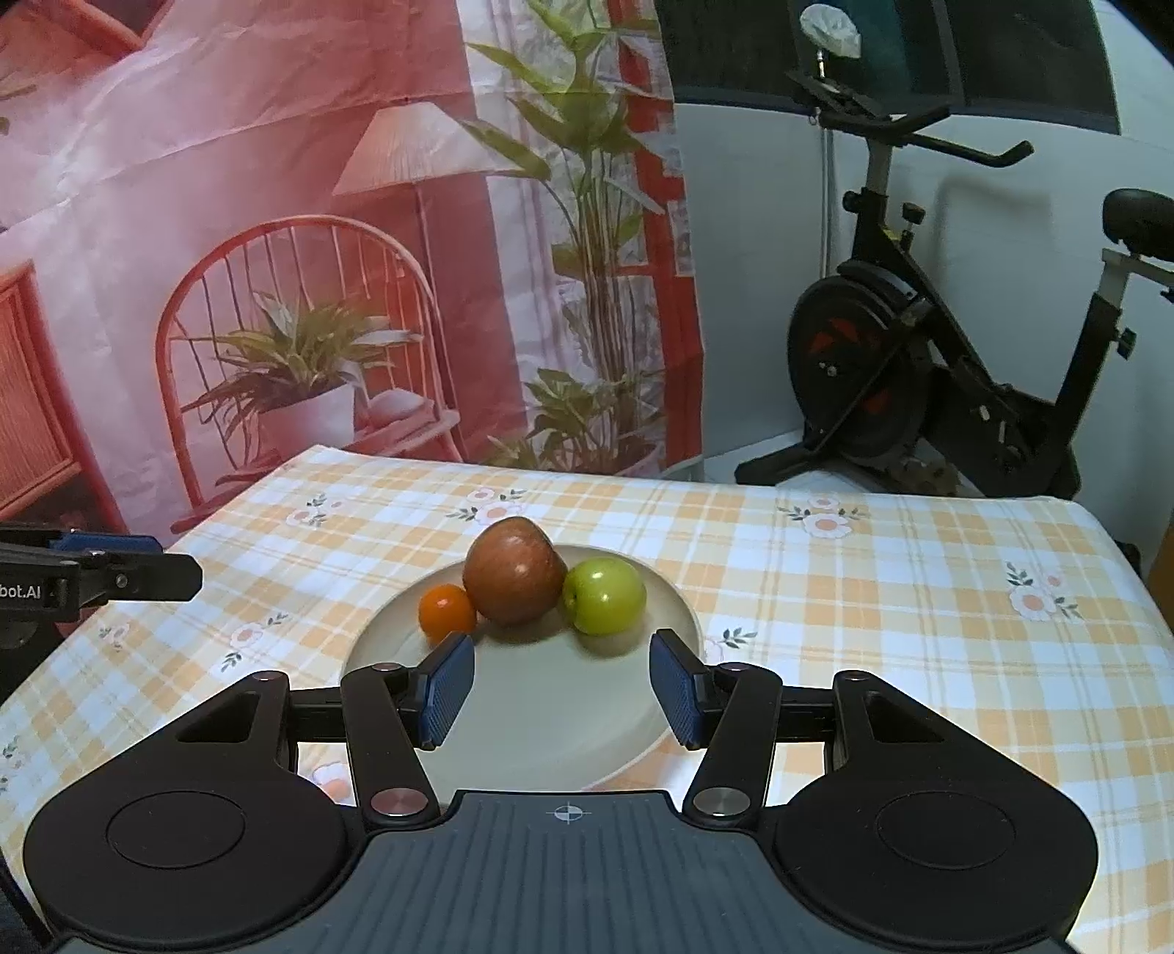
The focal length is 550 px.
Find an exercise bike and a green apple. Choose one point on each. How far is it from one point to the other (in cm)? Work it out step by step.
Exercise bike: at (918, 382), depth ≈ 97.0 cm
Green apple: at (604, 595), depth ≈ 29.3 cm
Gap across the image ≈ 80.9 cm
Depth gap = 97.0 − 29.3 = 67.7 cm
Distance = √(gap across the image² + depth gap²) = √(80.9² + 67.7²) = 105.5 cm
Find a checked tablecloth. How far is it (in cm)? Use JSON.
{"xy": [881, 588], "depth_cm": 30.9}
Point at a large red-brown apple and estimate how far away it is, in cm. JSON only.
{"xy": [516, 569], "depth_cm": 30.6}
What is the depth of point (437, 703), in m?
0.10
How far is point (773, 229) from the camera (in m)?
1.28
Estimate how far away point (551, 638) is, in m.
0.32
